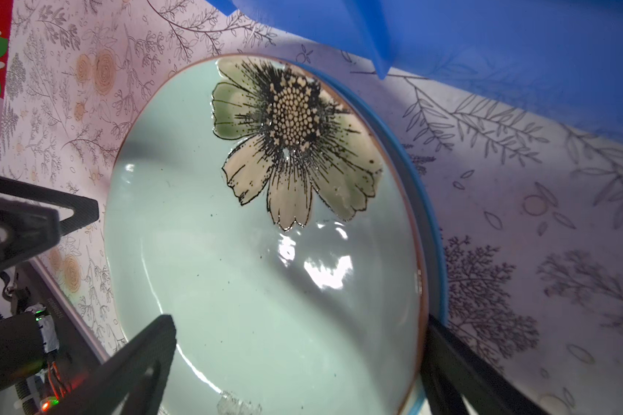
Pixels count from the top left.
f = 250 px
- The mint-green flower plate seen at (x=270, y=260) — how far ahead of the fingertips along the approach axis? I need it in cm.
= 4.3
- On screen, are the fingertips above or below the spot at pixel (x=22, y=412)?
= above
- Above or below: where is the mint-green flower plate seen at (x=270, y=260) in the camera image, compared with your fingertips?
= above
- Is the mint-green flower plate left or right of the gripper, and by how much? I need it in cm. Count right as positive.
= -1.2
